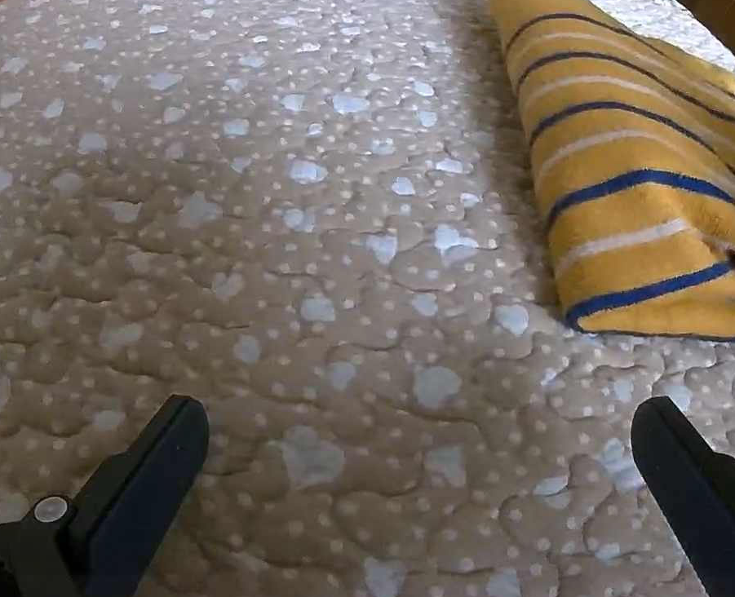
Q1. The surface at (396, 240) — depth (cm)?
A1. About 18.2 cm.

Q2. Camera-to-surface at (103, 322) range (cm)?
A2. About 13.8 cm.

Q3. Relative to the camera, is the surface at (704, 188) nearer than the surface at (360, 498)?
A3. No.

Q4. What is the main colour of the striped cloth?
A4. The striped cloth is mainly yellow.

Q5. What's the z-distance of the beige quilted bed seen at (263, 197) from the camera (cm)?
A5. About 18.5 cm.

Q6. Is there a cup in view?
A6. No, there isn't.

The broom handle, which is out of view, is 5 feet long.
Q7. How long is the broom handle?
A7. The broom handle is 5 feet long.

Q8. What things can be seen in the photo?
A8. A quilted cover with pale hearts and dots, a folded fabric item with stripes, and two dark gripper fingers are in view.

